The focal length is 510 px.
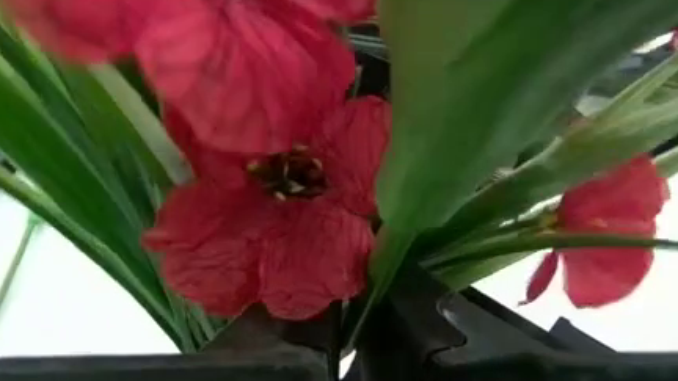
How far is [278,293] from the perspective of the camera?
0.071 m

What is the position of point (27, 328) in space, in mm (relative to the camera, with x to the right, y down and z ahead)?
(-184, 82, 287)

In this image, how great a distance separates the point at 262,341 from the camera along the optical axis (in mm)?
61

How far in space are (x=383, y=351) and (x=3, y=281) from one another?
0.319 metres

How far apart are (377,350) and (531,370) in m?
0.045

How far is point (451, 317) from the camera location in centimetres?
6.9

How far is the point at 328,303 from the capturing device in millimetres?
71

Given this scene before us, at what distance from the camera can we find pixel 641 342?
317 millimetres

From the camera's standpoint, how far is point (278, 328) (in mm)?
65

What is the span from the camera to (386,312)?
0.075 metres

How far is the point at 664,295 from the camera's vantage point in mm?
341

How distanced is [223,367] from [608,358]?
0.088 feet

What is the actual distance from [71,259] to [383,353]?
30.7 centimetres

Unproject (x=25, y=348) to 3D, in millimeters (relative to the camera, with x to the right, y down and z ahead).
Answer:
(-179, 91, 279)

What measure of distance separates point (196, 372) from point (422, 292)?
0.047 meters

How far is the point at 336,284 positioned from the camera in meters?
0.075

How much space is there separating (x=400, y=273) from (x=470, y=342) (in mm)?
22

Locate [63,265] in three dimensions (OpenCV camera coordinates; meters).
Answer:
(-0.180, 0.049, 0.319)
